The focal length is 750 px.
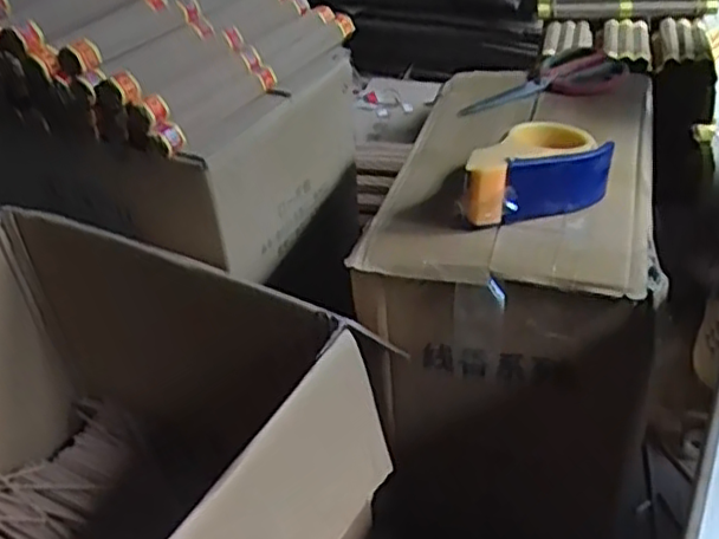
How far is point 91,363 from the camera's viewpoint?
86.5 centimetres

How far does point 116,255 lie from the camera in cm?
73.5

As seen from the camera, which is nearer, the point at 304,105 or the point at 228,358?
the point at 228,358

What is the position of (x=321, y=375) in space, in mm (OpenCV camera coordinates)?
(-28, 77, 548)

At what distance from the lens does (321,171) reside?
993mm

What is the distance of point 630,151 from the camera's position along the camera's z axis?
78.5 cm

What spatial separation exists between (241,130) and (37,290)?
28.9 cm

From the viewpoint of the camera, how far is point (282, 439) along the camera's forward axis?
1.693 ft

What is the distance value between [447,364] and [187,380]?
29.9 centimetres

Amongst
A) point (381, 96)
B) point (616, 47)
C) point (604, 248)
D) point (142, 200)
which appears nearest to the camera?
point (604, 248)

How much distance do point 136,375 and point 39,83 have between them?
0.33 m

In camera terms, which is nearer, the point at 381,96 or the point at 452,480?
the point at 452,480

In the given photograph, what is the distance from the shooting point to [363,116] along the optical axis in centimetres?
167.7

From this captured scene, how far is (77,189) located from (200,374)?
0.919 feet

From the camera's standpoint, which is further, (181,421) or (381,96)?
(381,96)

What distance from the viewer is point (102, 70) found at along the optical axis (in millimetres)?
742

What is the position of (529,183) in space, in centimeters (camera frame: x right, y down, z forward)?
(15.2, -7.7, 67.4)

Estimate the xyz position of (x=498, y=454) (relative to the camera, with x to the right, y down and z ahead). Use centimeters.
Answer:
(14.5, 19.3, 78.4)

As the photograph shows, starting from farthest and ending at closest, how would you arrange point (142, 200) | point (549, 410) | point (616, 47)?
point (616, 47) → point (142, 200) → point (549, 410)

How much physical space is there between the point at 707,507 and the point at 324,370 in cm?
26.2

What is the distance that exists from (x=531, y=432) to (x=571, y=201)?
9.37 inches

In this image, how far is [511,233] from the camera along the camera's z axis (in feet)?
2.24

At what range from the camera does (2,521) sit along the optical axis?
0.74m
